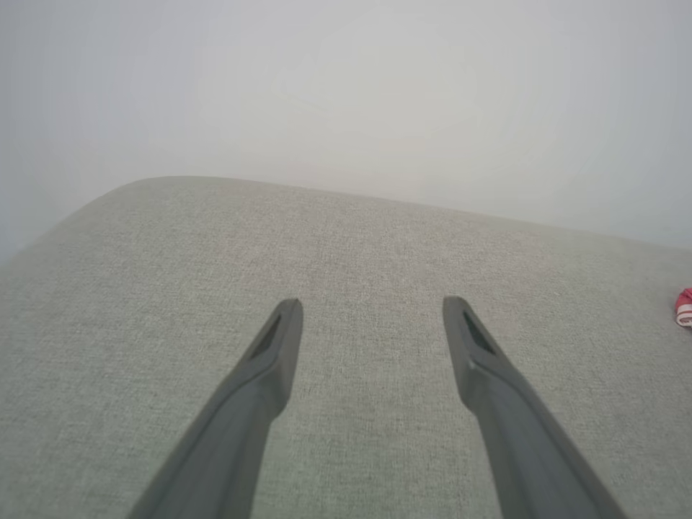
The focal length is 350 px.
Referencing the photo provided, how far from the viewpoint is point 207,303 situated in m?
0.255

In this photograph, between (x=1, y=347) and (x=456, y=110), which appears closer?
(x=1, y=347)

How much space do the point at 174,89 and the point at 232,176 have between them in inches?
6.24

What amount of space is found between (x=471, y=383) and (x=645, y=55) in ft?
2.182

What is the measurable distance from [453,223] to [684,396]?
0.788 feet

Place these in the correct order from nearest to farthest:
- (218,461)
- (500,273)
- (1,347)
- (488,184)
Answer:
(218,461) → (1,347) → (500,273) → (488,184)

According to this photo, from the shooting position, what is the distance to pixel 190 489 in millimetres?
57

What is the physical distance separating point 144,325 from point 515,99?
57.1cm

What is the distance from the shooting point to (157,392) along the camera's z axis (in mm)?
199

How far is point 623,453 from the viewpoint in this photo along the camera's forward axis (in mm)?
181

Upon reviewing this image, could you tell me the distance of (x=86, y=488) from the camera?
162 mm

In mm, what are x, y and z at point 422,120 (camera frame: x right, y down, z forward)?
(124, -227, 559)

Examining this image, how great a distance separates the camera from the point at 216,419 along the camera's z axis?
0.069 meters

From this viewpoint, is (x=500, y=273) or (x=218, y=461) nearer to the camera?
(x=218, y=461)

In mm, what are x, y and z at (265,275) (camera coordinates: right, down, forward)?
(-61, 12, 282)

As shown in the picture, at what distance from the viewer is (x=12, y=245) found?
0.776 metres

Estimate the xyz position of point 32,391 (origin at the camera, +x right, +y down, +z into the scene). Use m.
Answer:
(-0.167, 0.070, 0.200)

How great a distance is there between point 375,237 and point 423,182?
32.5 cm

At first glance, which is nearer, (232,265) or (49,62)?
(232,265)

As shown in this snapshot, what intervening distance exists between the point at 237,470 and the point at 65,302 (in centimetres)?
25.9

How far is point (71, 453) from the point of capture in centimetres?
17.4

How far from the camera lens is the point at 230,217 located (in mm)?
359

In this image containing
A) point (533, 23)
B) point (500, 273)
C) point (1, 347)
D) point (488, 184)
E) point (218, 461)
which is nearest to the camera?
point (218, 461)
